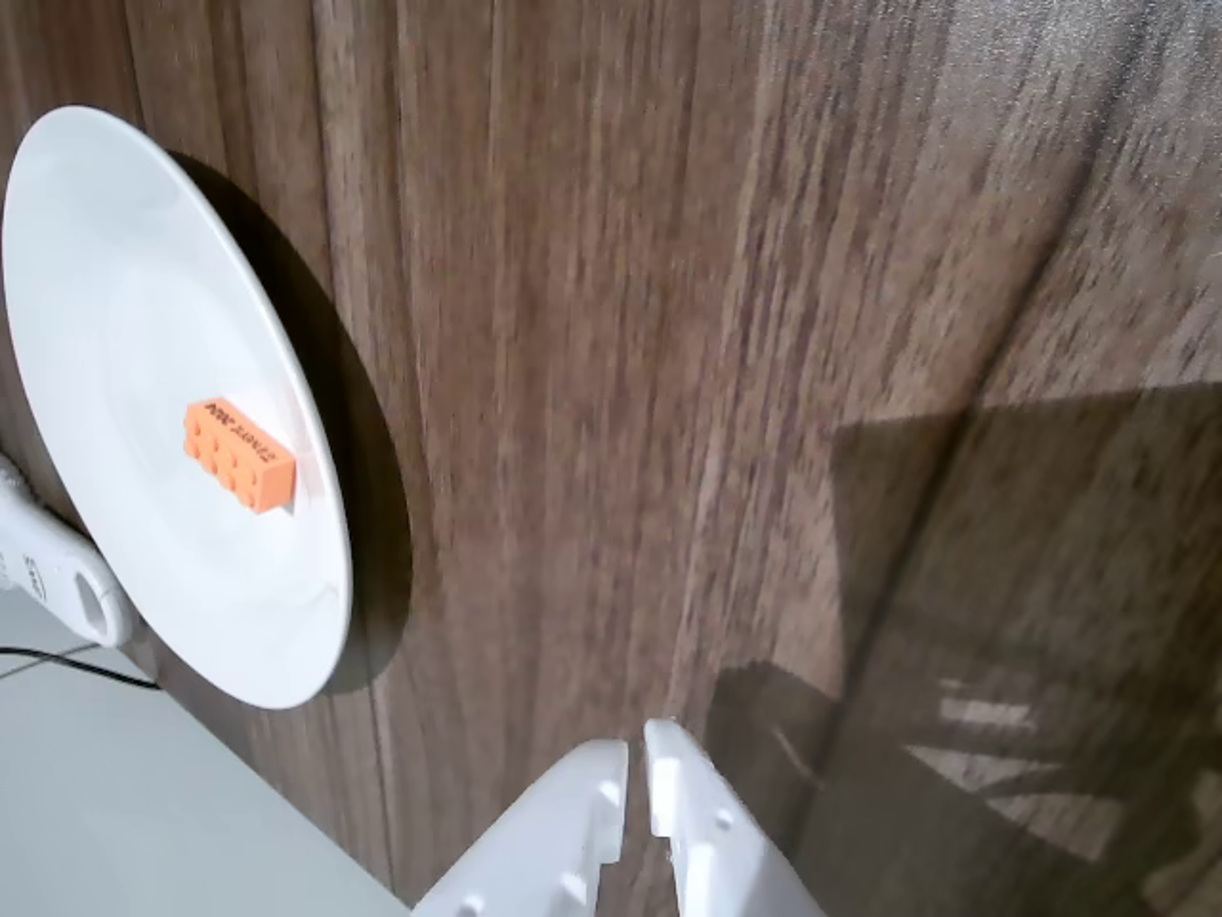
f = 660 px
Input: Quick question, how long is the block? Report lengths in millimeters.
Output: Approx. 42 mm.
Input: Give me the width of the block, please. Report lengths in millimeters.
Output: Approx. 20 mm.
Input: I need the actual distance from the block located at x=237, y=453 to the plate located at x=115, y=287, not the on-screen one. Report lengths in millimeters.
Output: Approx. 87 mm.
Input: I want to know how far the plate is from the camera. Report lengths in millimeters.
Output: Approx. 226 mm.
Input: depth from camera for the block
Report lengths in millimeters.
Output: Approx. 194 mm.
